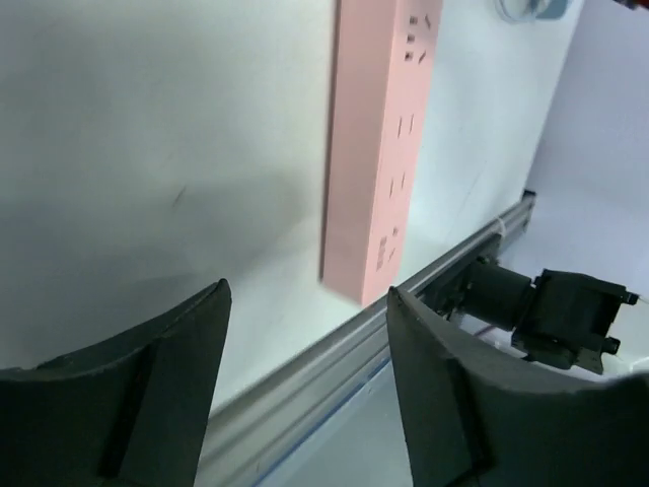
the pink power strip at pixel (386,36) left-right relation to gripper - Right.
the pink power strip at pixel (386,36) depth along approach from fingertips - 7.6cm.
